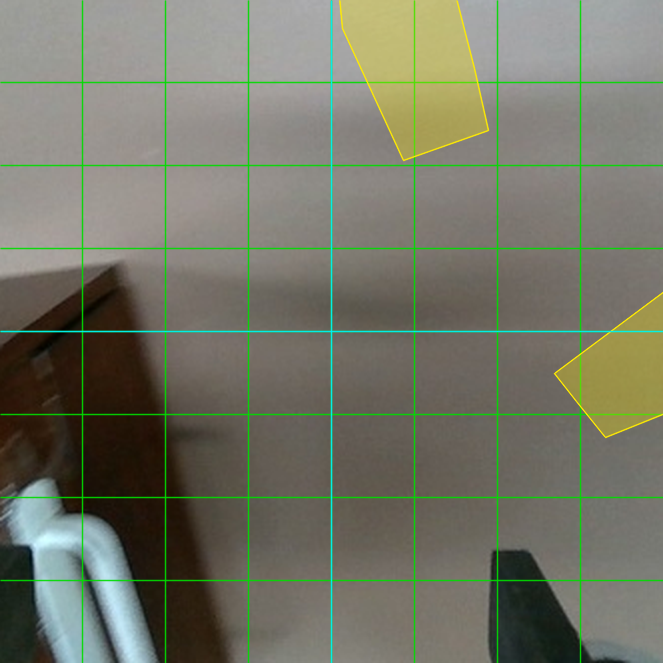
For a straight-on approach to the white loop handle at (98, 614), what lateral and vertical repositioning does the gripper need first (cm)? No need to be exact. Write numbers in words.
nine centimetres left, fifteen centimetres down
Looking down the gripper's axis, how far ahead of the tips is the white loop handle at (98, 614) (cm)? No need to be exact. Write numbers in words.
twenty centimetres
